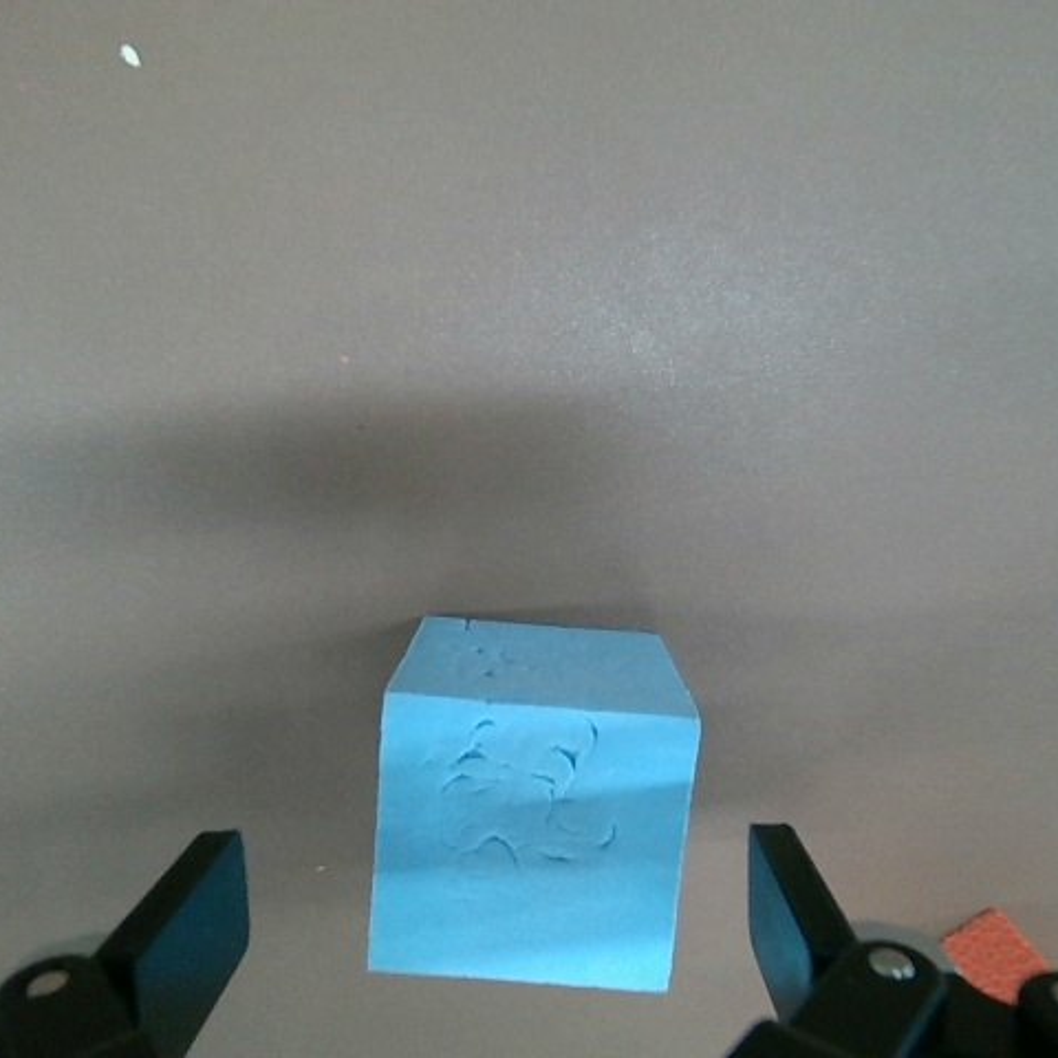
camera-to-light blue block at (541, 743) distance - 16.3 cm
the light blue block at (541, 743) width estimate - 6.0 cm
